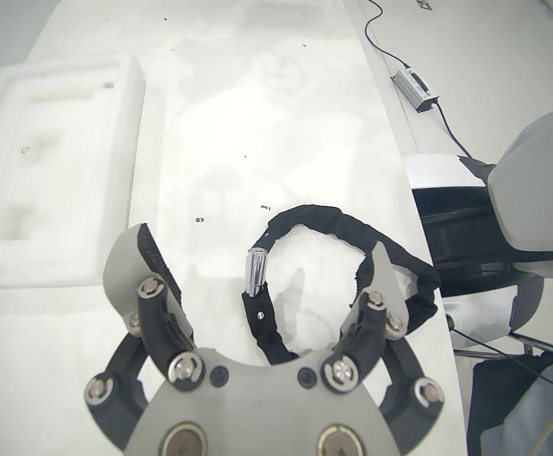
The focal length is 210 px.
Prompt: I want to know how far the lock cylinder @ x=256, y=270 is from the surface at x=178, y=249. [cm] Don't use digits.
Response: Ten centimetres

Prompt: Give the depth of the lock cylinder @ x=256, y=270 relative to the camera. [cm] Don't use digits.
Response: Twenty centimetres

Prompt: What is the distance between the camera and the surface at x=91, y=319 in cm? Don't use digits.
Response: Twenty centimetres

Prompt: In this picture, how far from the camera is the surface at x=317, y=58 in cm? Don't use digits.
Response: Thirty-four centimetres

Prompt: What depth does the camera see the surface at x=459, y=288 at in cm? Don't use digits.
Response: Fifty-four centimetres

Prompt: Give an estimate of the distance between the surface at x=317, y=58 and the surface at x=459, y=288. [cm] Don't use digits.
Response: Sixty-seven centimetres

